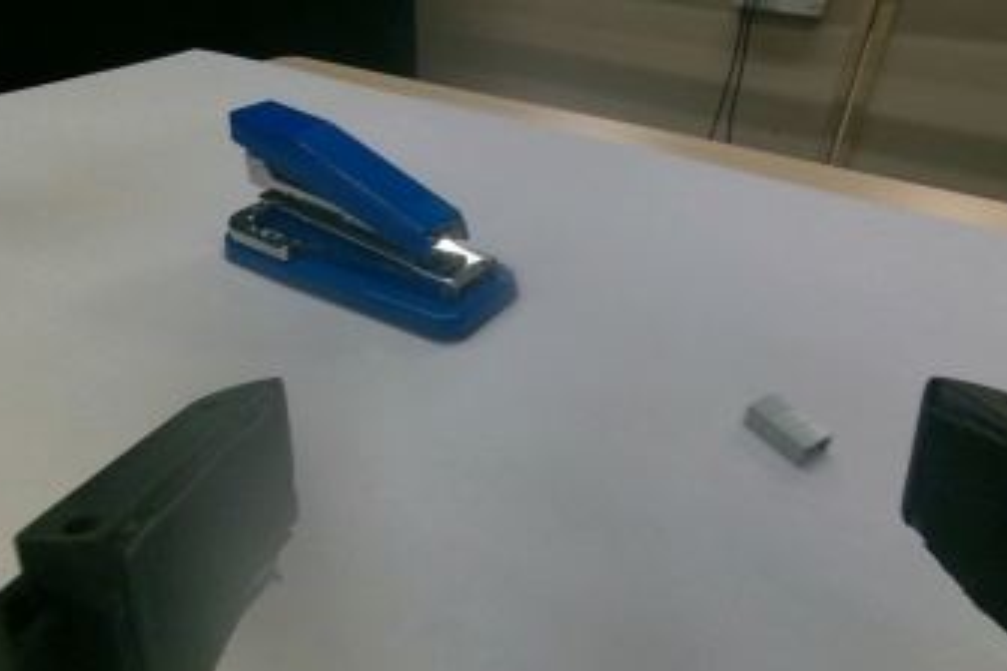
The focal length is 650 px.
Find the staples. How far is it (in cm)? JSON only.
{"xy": [789, 429], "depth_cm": 20.4}
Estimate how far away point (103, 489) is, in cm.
6.4
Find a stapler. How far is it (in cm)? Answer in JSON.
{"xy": [361, 226], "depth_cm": 25.9}
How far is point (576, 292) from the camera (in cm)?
27.6
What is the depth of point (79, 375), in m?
0.226
